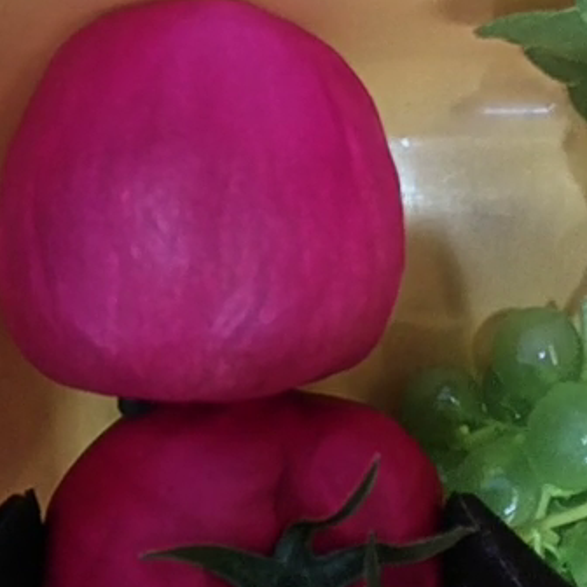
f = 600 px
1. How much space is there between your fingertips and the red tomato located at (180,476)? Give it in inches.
approx. 0.9 inches
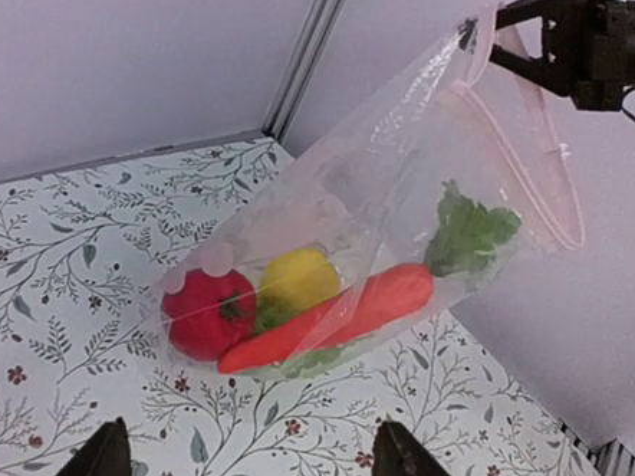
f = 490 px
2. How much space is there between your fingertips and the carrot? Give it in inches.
approx. 9.3 inches
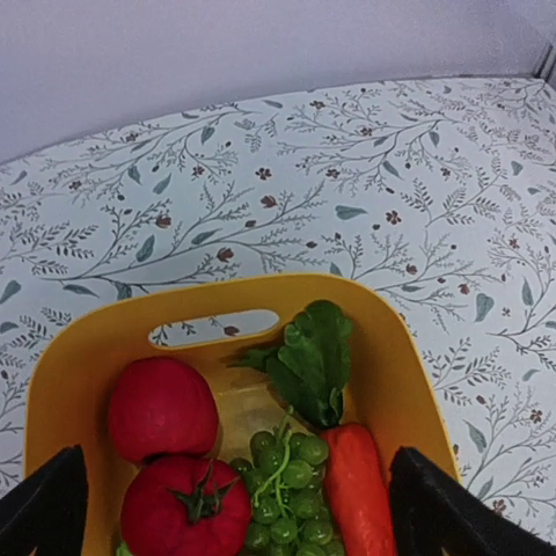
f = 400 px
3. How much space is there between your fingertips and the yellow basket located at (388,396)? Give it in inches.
approx. 6.1 inches
